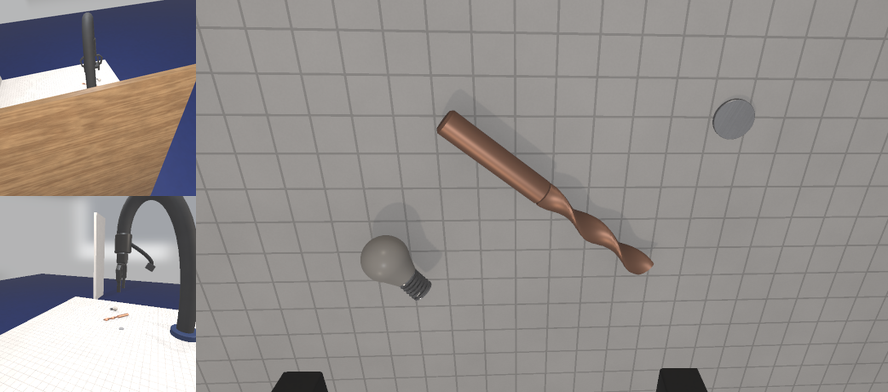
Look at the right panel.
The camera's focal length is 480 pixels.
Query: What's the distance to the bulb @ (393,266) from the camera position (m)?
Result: 0.22 m
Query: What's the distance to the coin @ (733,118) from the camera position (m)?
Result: 0.22 m
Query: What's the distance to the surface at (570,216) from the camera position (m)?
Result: 0.23 m
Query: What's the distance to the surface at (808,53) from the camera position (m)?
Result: 0.21 m
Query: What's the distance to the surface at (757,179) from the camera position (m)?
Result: 0.24 m
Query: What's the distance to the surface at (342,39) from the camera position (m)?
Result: 0.20 m
